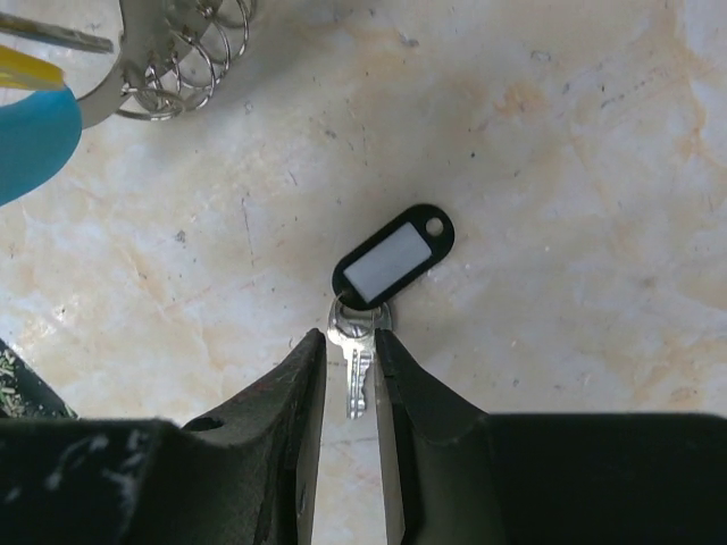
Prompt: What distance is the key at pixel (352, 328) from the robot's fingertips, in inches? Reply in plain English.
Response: The key at pixel (352, 328) is located 0.7 in from the end effector's fingertips.

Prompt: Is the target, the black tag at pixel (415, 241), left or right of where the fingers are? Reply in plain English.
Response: To bring the tool in line with the black tag at pixel (415, 241), nudge it right.

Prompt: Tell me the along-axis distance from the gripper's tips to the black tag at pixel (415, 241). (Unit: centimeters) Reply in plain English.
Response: The approach depth from the fingertips to the black tag at pixel (415, 241) is about 3.1 cm.

